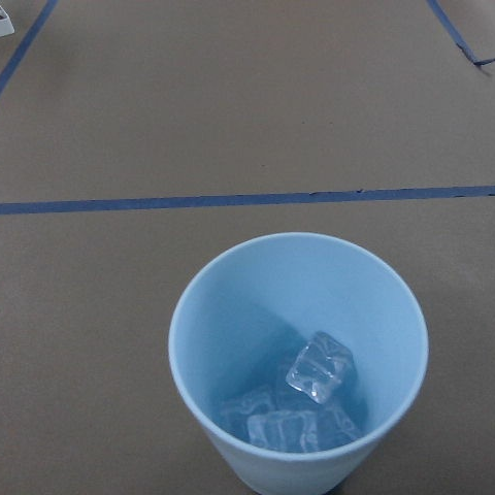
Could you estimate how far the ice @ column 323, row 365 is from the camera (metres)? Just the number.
0.188
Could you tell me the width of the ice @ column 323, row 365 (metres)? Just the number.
0.020
